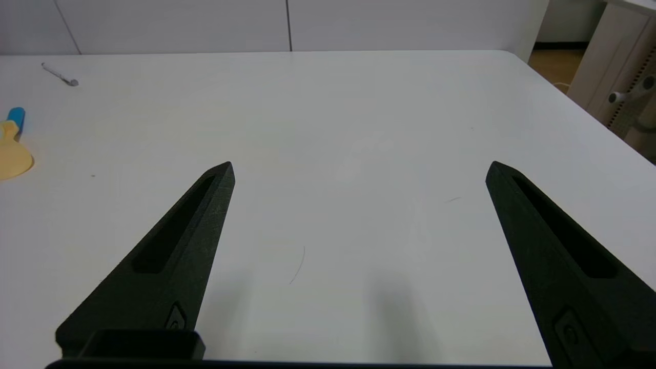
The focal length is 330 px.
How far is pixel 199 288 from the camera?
100 millimetres

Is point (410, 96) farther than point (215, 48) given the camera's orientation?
No

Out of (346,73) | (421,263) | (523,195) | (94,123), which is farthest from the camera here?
(346,73)

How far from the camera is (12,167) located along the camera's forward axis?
350 mm

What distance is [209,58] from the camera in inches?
23.90

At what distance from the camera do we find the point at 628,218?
289 millimetres

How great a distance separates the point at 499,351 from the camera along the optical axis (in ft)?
0.668

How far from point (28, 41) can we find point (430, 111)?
2.407 ft

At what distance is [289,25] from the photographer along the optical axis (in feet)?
1.956

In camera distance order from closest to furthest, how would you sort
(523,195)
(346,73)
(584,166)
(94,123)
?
(523,195), (584,166), (94,123), (346,73)

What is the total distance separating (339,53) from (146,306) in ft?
2.010

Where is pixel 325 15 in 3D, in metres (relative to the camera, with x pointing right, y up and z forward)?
(-0.009, 0.305, 0.586)

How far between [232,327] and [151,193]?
174 millimetres

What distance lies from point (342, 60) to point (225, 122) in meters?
0.265

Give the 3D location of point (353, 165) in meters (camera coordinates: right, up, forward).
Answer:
(0.025, 0.024, 0.353)

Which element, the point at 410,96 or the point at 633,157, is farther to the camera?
the point at 410,96

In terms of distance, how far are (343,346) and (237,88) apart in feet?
1.365

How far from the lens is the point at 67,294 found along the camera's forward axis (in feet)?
0.781

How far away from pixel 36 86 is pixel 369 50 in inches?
21.88

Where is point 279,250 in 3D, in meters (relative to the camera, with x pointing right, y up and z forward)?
(-0.041, -0.049, 0.266)

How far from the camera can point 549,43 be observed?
260.0cm

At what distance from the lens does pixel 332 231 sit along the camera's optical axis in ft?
0.926

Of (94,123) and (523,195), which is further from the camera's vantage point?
(94,123)
